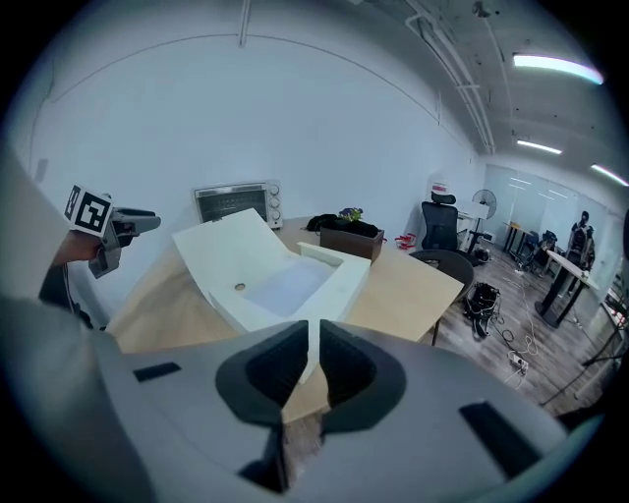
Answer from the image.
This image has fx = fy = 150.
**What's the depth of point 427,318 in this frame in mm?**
I'd say 258 millimetres.

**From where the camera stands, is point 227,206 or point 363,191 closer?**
Point 227,206 is closer.

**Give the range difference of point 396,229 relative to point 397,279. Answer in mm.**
About 1301 millimetres.

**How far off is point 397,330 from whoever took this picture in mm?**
242 millimetres.

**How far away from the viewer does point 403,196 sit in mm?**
The camera is 1538 millimetres from point 403,196.

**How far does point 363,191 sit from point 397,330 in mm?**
Roughly 1257 millimetres.

